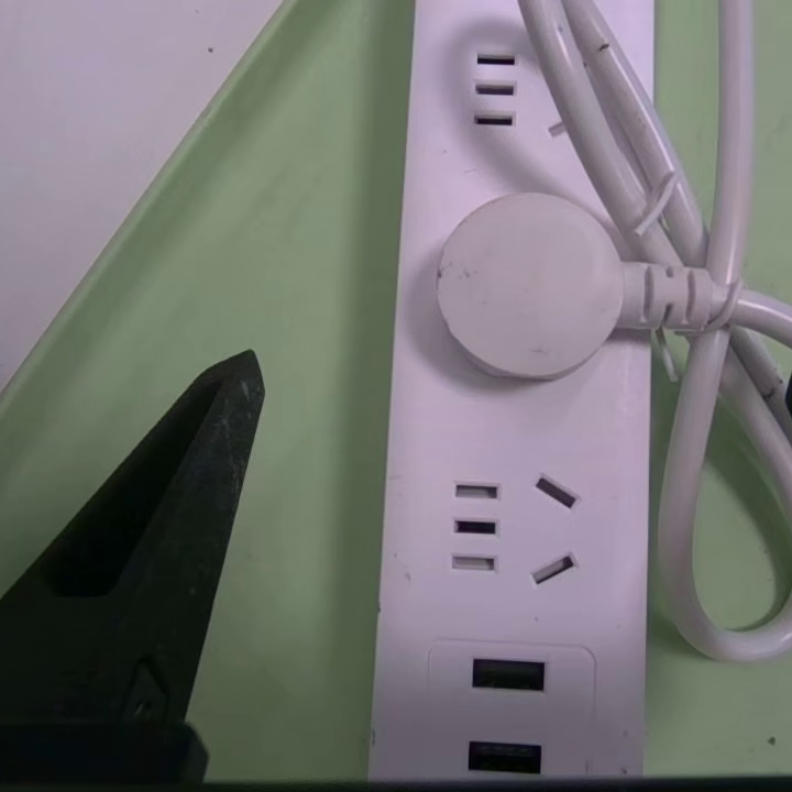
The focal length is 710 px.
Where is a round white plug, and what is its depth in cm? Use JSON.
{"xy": [532, 265], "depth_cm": 11.8}
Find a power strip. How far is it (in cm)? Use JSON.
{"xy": [513, 590], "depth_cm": 12.6}
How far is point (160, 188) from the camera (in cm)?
15.9
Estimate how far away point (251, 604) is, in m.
0.158
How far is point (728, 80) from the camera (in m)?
0.162
